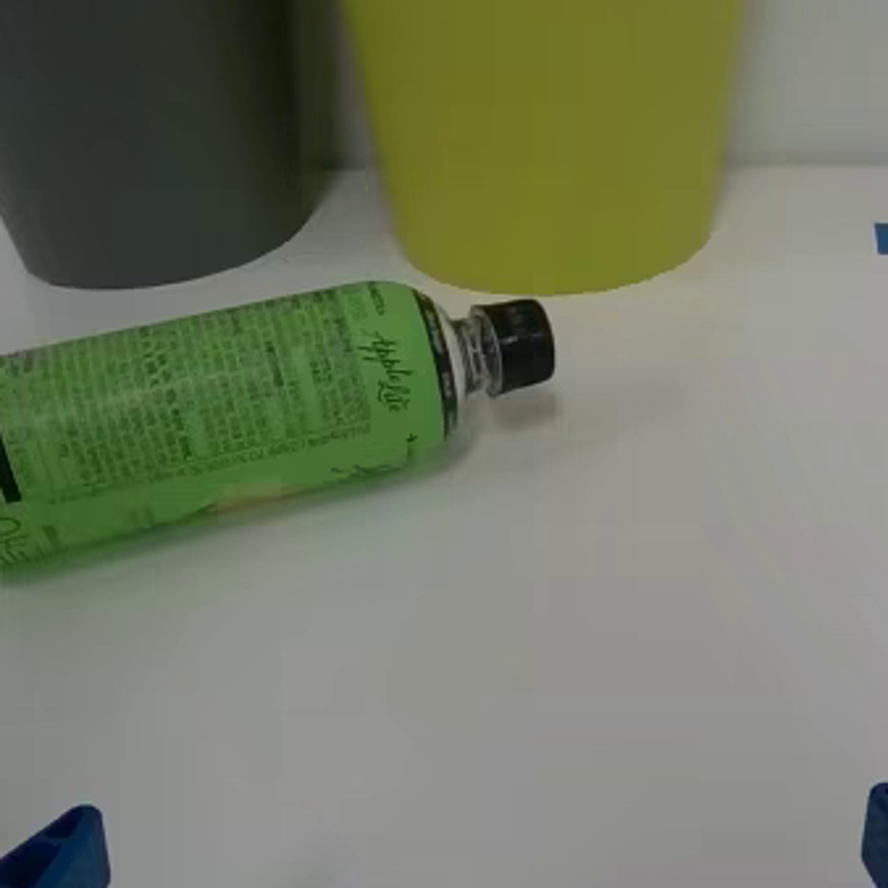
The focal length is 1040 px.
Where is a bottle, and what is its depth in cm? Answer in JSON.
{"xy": [24, 458], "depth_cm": 29.9}
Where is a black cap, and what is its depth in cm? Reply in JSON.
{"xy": [524, 334], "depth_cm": 34.7}
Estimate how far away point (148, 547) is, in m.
0.338
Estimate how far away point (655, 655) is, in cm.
28.2
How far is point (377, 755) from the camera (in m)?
0.261
